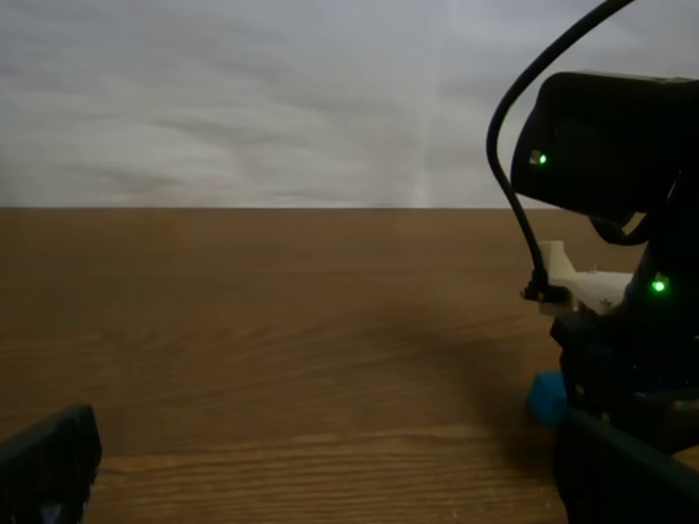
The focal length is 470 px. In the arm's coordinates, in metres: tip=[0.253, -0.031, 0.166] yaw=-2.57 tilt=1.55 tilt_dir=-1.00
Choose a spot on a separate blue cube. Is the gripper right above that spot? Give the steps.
Separate blue cube: at (549, 392)
Spot straight below the gripper: below the image
Gap right in the image ≈ 0.162 m
Gap up in the image ≈ 0.192 m
Image right, in the arm's axes = (cos(yaw), sin(yaw)) = (cos(-2.57), sin(-2.57)) = (-0.841, -0.541)
Image up, in the arm's axes = (-sin(yaw), cos(yaw)) = (0.541, -0.841)
Move = gap right × image right + gap up × image up = 0.162 × (-0.841, -0.541) + 0.192 × (0.541, -0.841) = (-0.032, -0.249) m
Goal = tip + move = (0.253, -0.031) + (-0.032, -0.249) = (0.221, -0.280) m
Distance to move = √((-0.032)² + (-0.249)²) = 0.251 m
Lined up (within 0.02 m)? 0.251 ≥ 0.02, so no
